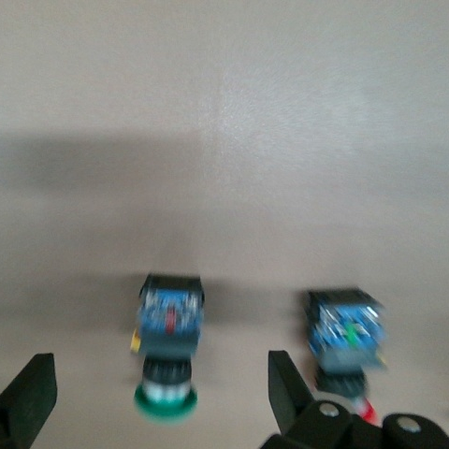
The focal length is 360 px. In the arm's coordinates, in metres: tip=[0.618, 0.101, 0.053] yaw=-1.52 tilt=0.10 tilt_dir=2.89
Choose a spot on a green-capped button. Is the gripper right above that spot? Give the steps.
Green-capped button: at (171, 313)
Going straight down, the gripper lands at: (166, 327)
Error right in the image ~ 0.003 m
Error up in the image ~ 0.007 m
Image right, in the arm's axes = (cos(yaw), sin(yaw)) = (cos(-1.52), sin(-1.52)) = (0.051, -0.999)
Image up, in the arm's axes = (-sin(yaw), cos(yaw)) = (0.999, 0.051)
Move = error right * image right + error up * image up = 0.003 * (0.051, -0.999) + 0.007 * (0.999, 0.051) = (0.007, -0.003) m
Target = tip + move = (0.618, 0.101) + (0.007, -0.003) = (0.625, 0.098) m
Length of the move = sqrt(0.007**2 + (-0.003)**2) = 0.008 m
Lined up (within 0.02 m)? 0.008 < 0.02, so yes
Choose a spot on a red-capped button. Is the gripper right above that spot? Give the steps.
Red-capped button: at (342, 341)
Going straight down, the gripper lands at: (166, 327)
Error right in the image ~ 0.094 m
Error up in the image ~ -0.010 m
Image right, in the arm's axes = (cos(yaw), sin(yaw)) = (cos(-1.52), sin(-1.52)) = (0.051, -0.999)
Image up, in the arm's axes = (-sin(yaw), cos(yaw)) = (0.999, 0.051)
Move = error right * image right + error up * image up = 0.094 * (0.051, -0.999) + (-0.010) * (0.999, 0.051) = (-0.005, -0.094) m
Target = tip + move = (0.618, 0.101) + (-0.005, -0.094) = (0.613, 0.007) m
Length of the move = sqrt((-0.005)**2 + (-0.094)**2) = 0.094 m
Lined up (within 0.02 m)? 0.094 >= 0.02, so no
